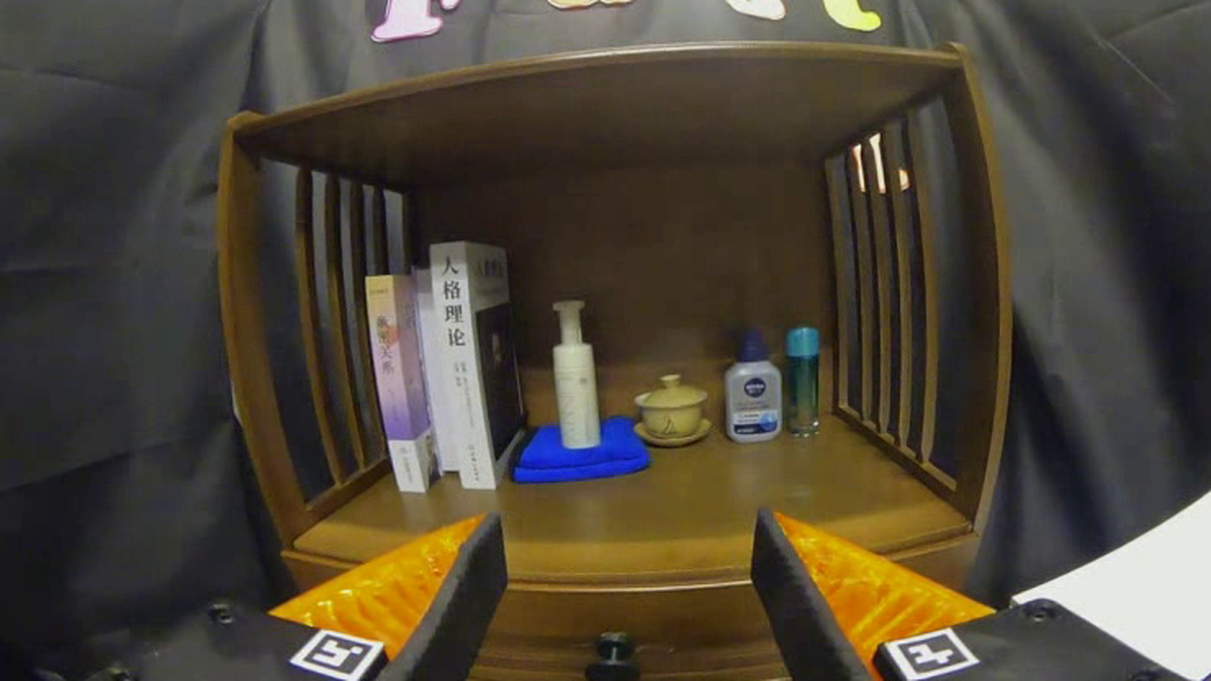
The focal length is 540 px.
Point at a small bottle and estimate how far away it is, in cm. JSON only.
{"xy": [804, 342], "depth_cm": 56.9}
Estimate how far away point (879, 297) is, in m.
0.505
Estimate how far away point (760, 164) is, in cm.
65.2
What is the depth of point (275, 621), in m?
0.063
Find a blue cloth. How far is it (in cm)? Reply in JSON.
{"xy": [616, 457], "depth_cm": 52.2}
